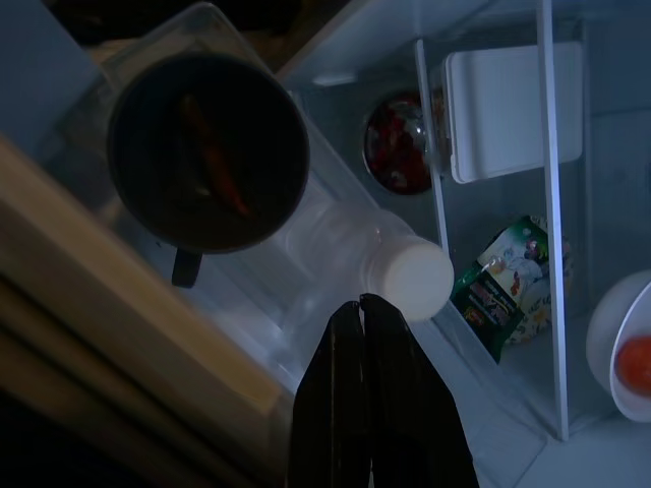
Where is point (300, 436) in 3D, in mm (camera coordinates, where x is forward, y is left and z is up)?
(67, 4, -32)

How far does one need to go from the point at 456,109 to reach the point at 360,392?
37.5cm

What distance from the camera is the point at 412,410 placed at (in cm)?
6.7

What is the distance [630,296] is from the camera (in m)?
0.320

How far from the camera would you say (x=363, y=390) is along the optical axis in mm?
72

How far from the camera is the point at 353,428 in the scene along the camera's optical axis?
66mm

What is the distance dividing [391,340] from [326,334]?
14mm

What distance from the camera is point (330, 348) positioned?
0.081 metres

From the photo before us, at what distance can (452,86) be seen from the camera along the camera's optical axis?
386 mm

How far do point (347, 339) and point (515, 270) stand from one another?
508mm

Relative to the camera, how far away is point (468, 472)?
0.203 ft

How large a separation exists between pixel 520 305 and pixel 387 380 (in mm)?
504

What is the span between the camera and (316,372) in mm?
77

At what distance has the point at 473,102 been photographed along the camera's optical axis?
1.308 ft

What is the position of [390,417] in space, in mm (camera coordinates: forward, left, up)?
(66, -10, -28)

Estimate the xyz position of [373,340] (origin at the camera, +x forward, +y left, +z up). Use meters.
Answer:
(0.083, -0.010, -0.020)
